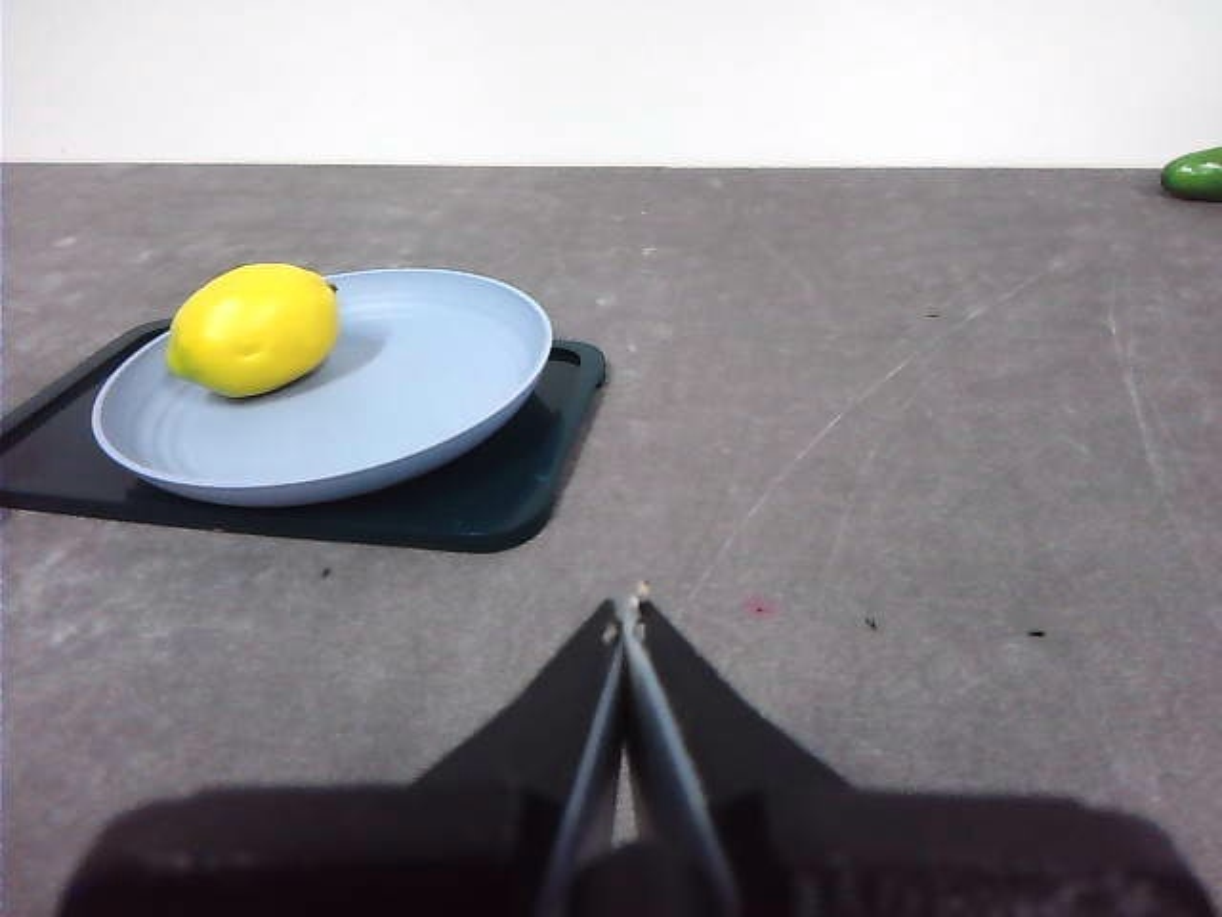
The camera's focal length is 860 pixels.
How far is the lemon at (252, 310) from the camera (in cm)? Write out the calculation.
Physical size: about 6.0 cm
Edge pixels: (252, 264), (252, 394)
Apparent size = 394 - 264 = 130 px
Depth = focal length * physical size / apparent size = 860 * 6.0 / 130 = 39.7 cm
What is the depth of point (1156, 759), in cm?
24.4
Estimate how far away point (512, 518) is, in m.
0.335
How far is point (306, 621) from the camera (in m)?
0.302
